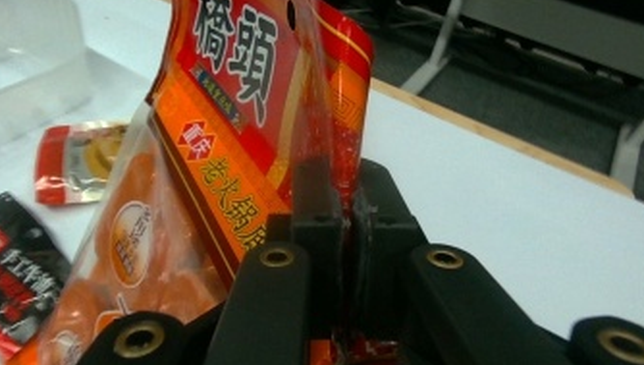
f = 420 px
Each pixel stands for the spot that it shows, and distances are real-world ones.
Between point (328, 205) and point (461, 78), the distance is 180 centimetres.
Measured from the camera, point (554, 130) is 158 centimetres away.
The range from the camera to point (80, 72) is 35 centimetres.
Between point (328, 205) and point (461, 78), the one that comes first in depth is point (328, 205).
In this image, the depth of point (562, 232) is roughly 36 centimetres.
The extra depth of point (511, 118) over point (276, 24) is 148 centimetres.
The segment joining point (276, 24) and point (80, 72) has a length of 32 centimetres.
